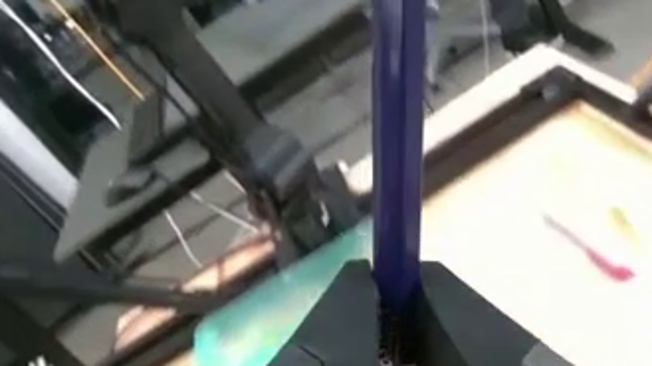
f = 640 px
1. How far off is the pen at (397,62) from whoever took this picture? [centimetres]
8.6cm
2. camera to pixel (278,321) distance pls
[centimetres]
73.2cm
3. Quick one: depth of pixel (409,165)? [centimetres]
9.0cm
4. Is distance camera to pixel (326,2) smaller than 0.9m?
No
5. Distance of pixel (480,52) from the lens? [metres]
3.131m
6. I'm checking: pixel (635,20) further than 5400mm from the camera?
No
